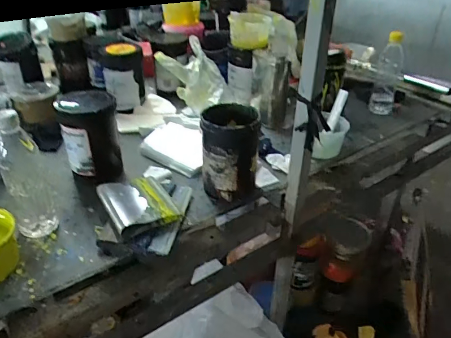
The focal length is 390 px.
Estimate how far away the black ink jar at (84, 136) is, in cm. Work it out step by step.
Opposite edges: (86, 89), (97, 183)
Physical size ≈ 18.1 cm
Apparent size = √((97 − 86)² + (183 − 89)²) = 95 px
Distance from the camera = focal length × physical size / apparent size = 390 × 18.1 / 95 = 74.3 cm
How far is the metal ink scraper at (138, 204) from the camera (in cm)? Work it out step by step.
Opposite edges: (107, 214), (167, 192)
Physical size ≈ 10.8 cm
Apparent size = √((167 − 107)² + (214 − 192)²) = 64 px
Distance from the camera = focal length × physical size / apparent size = 390 × 10.8 / 64 = 65.8 cm
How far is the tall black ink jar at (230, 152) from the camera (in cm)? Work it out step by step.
Opposite edges: (229, 103), (234, 201)
Physical size ≈ 18.0 cm
Apparent size = √((234 − 229)² + (201 − 103)²) = 98 px
Distance from the camera = focal length × physical size / apparent size = 390 × 18.0 / 98 = 71.6 cm
